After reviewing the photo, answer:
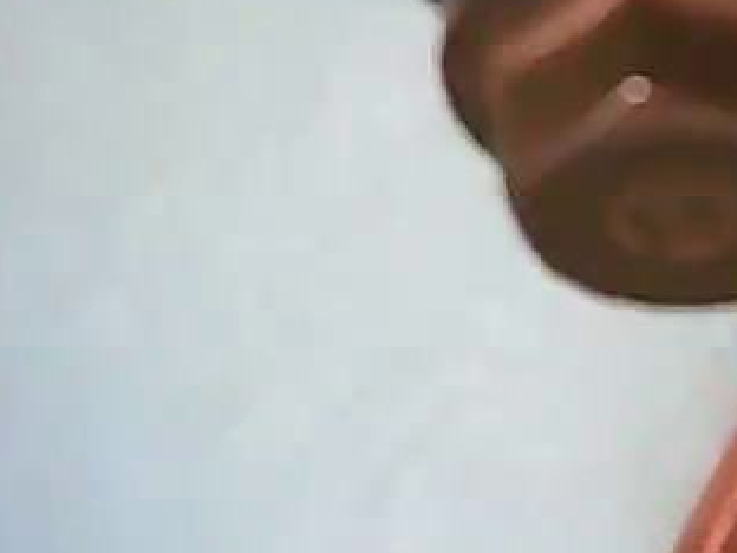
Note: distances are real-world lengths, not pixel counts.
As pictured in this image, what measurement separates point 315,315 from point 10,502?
7.9cm

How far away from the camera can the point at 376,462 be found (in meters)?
0.239

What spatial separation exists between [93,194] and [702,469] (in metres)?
0.148

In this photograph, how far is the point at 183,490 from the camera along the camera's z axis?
0.241 meters

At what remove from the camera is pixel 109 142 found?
23.9 cm

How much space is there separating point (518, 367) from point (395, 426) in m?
0.030

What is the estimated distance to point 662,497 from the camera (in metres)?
0.237

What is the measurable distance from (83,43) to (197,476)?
0.099 m

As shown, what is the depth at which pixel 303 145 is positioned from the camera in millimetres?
238

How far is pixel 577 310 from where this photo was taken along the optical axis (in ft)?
0.779

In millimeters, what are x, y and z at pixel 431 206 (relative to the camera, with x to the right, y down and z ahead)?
(14, -15, 237)

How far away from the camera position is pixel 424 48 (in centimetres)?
23.7

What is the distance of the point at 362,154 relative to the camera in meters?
0.237

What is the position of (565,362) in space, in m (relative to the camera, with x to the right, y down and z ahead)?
(0.044, 0.019, 0.238)
